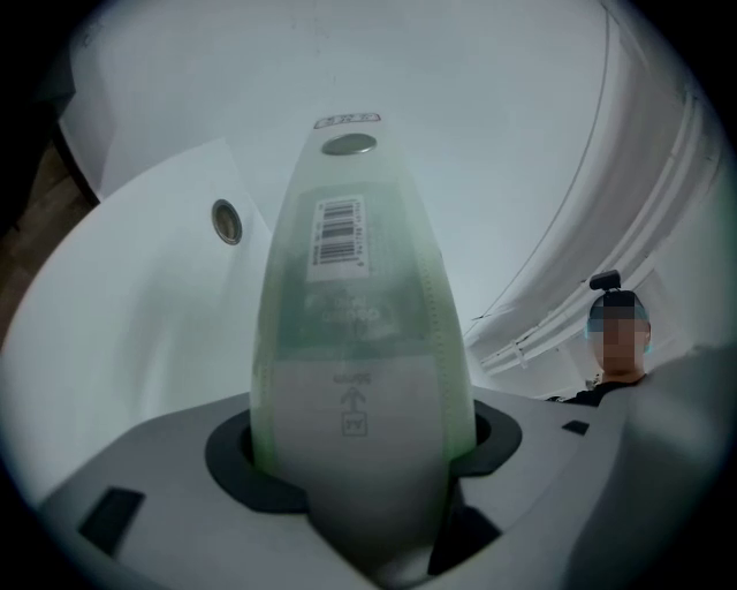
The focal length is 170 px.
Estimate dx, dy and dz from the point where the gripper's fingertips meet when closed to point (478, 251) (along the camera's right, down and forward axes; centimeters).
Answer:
(57.9, -28.8, 71.9)

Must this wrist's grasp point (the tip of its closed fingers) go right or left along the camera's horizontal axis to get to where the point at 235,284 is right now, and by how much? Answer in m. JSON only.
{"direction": "left", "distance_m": 0.323}

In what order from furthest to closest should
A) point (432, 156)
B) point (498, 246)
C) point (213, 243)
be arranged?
point (498, 246) → point (432, 156) → point (213, 243)

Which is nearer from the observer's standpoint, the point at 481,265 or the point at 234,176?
the point at 234,176

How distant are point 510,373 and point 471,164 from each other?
9.075 ft

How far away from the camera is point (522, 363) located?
61.99 inches

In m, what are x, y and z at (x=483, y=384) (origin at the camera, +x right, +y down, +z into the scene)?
(1.697, 1.323, 2.149)

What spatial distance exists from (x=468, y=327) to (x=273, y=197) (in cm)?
206.8

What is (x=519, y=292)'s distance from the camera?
134.0 centimetres

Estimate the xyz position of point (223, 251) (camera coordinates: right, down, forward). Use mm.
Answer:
(-333, -100, 326)

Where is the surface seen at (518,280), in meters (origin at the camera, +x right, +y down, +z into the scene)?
(1.228, -0.122, 1.165)

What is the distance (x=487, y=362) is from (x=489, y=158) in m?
2.743

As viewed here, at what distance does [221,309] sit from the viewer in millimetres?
299

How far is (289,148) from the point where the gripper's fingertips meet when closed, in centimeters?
55.2

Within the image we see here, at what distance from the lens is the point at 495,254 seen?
865 millimetres

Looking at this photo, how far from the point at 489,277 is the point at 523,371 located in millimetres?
1981

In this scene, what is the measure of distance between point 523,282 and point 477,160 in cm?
126.8

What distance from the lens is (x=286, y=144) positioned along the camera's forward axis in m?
0.345

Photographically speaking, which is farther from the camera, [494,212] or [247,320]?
[494,212]

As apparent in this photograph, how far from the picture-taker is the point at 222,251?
0.322 meters

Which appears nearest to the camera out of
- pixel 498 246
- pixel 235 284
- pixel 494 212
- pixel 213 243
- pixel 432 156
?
pixel 213 243

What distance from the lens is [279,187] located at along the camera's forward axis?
43.1cm

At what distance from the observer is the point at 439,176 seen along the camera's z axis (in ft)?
1.629

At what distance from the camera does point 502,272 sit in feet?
3.381

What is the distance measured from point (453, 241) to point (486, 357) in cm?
242.1

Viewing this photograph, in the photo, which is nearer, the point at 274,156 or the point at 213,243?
the point at 213,243
